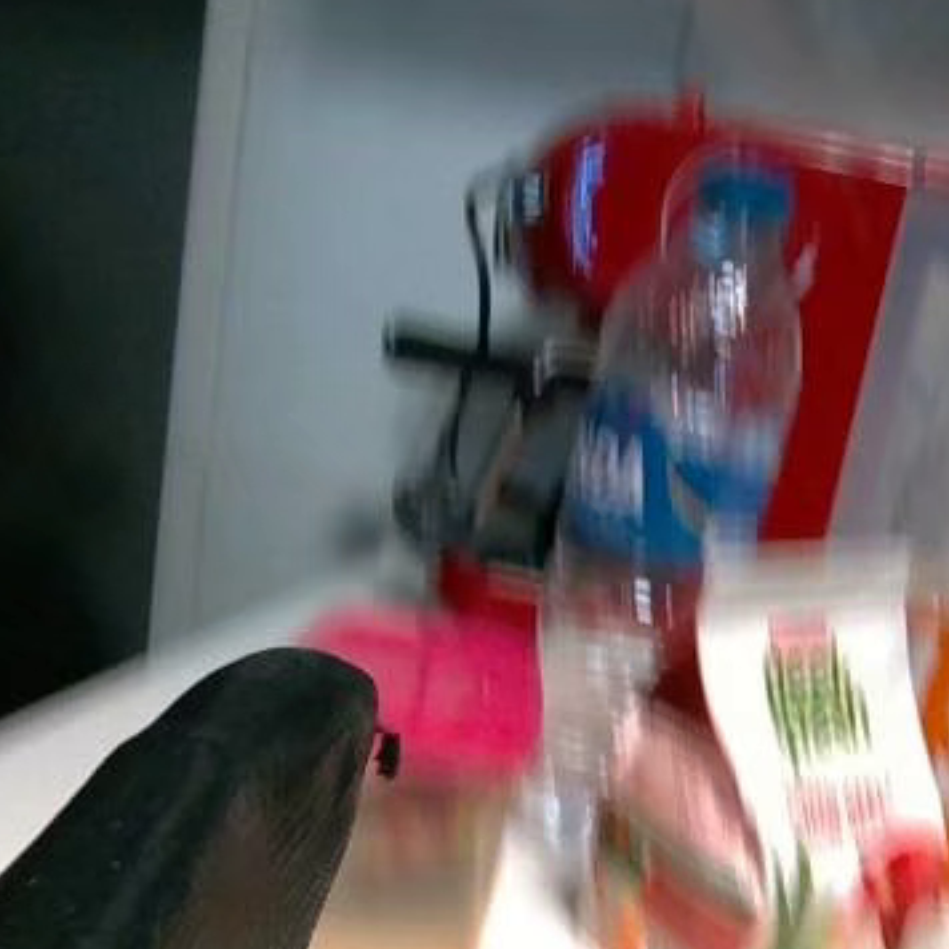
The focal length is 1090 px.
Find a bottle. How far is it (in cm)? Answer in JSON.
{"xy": [697, 374], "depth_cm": 31.7}
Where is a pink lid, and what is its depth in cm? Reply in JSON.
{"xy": [454, 678], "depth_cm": 26.1}
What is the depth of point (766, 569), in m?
0.263
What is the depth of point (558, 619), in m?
0.344
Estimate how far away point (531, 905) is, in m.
0.292
